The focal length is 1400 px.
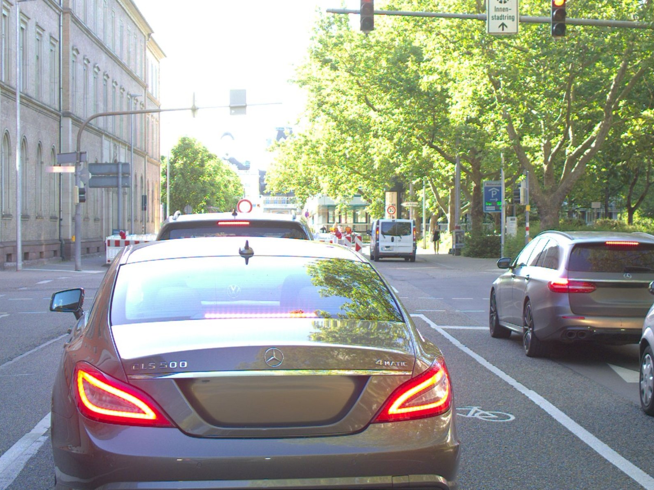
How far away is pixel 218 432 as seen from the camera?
5685 mm

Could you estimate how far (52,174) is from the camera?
52646 mm

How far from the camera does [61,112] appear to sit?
5337 centimetres

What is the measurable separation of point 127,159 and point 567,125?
90.8 ft

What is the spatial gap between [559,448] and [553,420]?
4.49ft

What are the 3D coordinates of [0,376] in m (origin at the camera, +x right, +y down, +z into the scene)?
(-3.33, 1.33, 14.20)

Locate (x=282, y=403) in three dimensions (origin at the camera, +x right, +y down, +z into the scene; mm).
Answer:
(-184, 644, 5723)

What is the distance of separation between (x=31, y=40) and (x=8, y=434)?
117ft

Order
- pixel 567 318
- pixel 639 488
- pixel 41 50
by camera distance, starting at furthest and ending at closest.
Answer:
pixel 41 50 → pixel 567 318 → pixel 639 488

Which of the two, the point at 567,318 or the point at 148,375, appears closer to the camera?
the point at 148,375

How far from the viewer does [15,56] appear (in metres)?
44.9

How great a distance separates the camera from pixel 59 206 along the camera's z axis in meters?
53.5

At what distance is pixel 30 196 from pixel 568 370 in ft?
105

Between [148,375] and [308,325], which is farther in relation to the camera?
[308,325]

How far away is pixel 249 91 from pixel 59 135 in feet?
31.3

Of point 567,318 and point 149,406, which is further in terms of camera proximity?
point 567,318

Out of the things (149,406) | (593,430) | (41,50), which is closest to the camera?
(149,406)

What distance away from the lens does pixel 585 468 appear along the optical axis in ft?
29.1

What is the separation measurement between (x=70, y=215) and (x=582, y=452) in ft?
157

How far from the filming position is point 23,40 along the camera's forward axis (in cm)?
4661

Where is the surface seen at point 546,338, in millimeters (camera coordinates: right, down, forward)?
(2504, 1060, 16038)

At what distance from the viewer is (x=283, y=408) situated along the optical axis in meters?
5.74

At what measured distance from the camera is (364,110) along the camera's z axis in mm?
74106
